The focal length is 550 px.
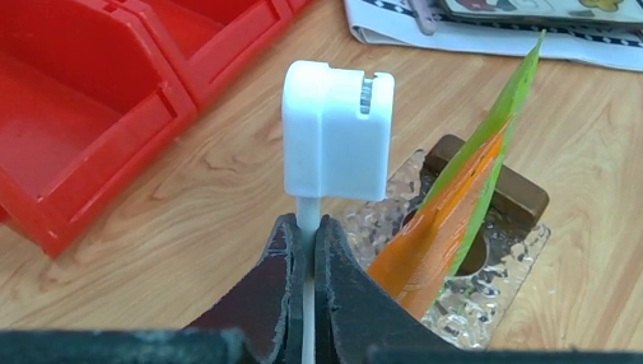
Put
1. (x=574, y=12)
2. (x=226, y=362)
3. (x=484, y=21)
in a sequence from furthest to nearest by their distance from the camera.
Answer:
(x=574, y=12), (x=484, y=21), (x=226, y=362)

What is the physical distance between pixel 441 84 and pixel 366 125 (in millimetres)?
343

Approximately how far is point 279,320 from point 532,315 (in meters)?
0.269

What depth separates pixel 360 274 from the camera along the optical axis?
0.104m

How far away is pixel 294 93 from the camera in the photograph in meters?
0.102

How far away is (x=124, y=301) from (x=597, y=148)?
34.5cm

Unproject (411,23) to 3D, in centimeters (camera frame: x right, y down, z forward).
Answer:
(7.7, -13.5, 46.7)

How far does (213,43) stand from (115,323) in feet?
0.581

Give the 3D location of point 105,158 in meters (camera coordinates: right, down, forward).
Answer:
(-0.112, -0.012, 0.284)

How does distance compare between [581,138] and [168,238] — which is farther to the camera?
[581,138]

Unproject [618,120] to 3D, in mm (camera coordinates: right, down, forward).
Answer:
(236, -49, 438)

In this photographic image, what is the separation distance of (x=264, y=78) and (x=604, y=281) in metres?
0.261

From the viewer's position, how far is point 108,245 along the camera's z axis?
0.298 meters

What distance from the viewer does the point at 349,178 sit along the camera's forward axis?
0.370 feet

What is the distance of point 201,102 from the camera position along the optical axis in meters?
0.333

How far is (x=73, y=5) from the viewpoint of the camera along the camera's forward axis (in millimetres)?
304

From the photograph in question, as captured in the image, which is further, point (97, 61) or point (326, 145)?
point (97, 61)

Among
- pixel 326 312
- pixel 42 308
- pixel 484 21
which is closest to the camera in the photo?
pixel 326 312

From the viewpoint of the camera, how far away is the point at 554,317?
0.315m

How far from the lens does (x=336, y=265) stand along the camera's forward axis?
108 mm

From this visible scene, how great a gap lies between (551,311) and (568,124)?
17.1cm

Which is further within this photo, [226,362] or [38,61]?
[38,61]

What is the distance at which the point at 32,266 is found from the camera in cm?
28.3
